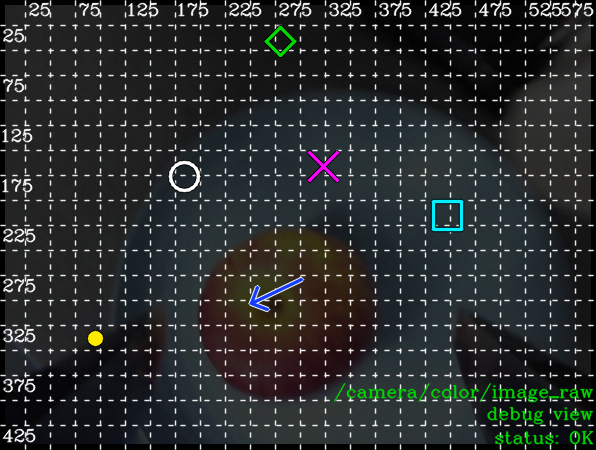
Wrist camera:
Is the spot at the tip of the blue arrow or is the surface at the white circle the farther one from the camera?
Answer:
The surface at the white circle
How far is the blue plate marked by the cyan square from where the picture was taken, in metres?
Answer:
0.233 m
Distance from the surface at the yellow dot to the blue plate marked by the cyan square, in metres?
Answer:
0.189 m
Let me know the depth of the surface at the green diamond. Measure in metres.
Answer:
0.260 m
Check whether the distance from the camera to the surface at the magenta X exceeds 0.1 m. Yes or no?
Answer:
Yes
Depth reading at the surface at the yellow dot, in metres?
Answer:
0.265 m
